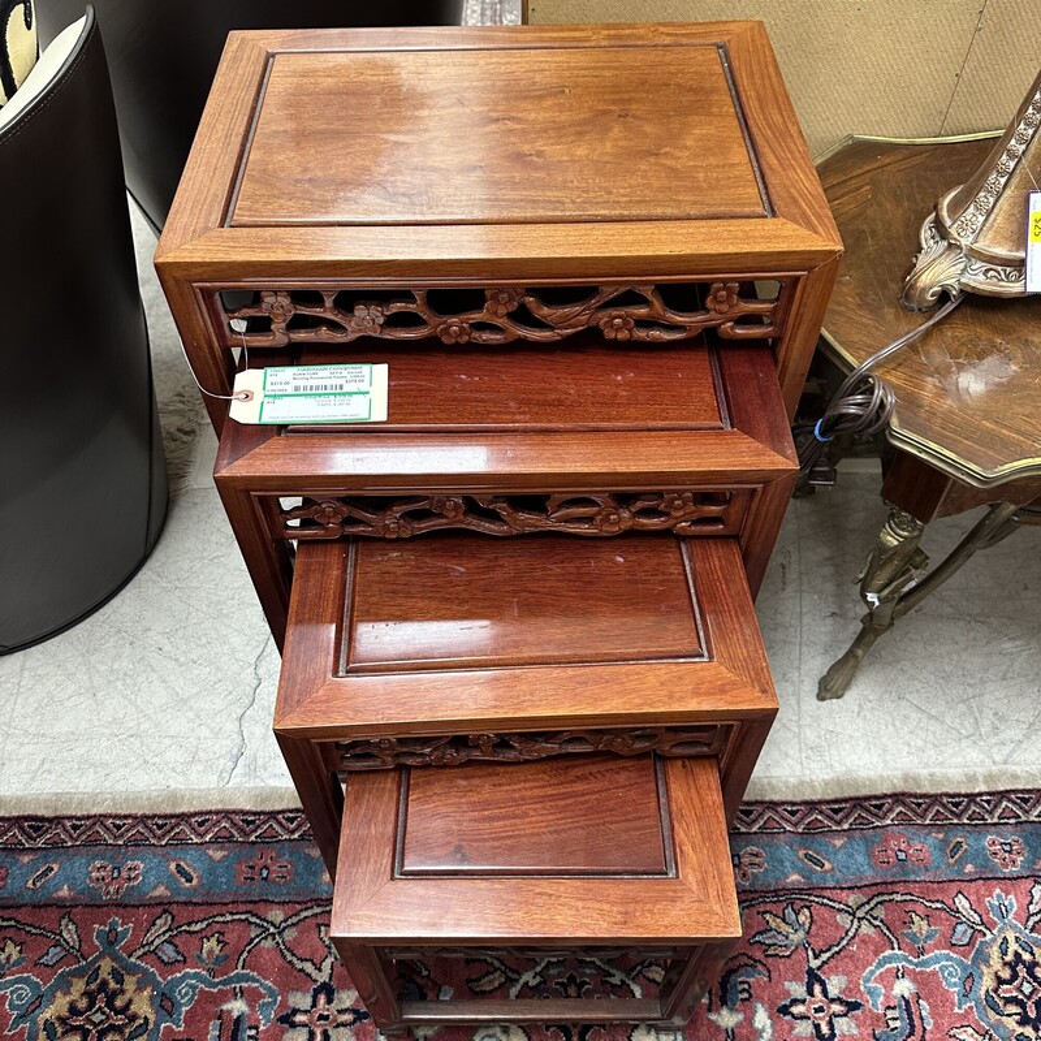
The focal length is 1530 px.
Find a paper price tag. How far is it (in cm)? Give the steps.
Pixel: (311, 394)
Edge pixels: (236, 397), (385, 392)
Size in pixels = √((385 − 236)² + (397 − 392)²) = 149 px
Actual size ≈ 11.8 cm
Depth = focal length × actual size ÷ size in pixels = 1530 × 11.8 ÷ 149 = 121.2 cm
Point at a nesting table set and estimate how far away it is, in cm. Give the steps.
Pixel: (515, 476)
Edge pixels: (492, 31), (539, 1015)
Size in pixels = √((539 − 492)² + (1015 − 31)²) = 985 px
Actual size ≈ 77.5 cm
Depth = focal length × actual size ÷ size in pixels = 1530 × 77.5 ÷ 985 = 120.4 cm
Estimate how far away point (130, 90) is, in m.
1.599
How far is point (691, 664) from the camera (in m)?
1.178
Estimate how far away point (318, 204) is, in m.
1.174
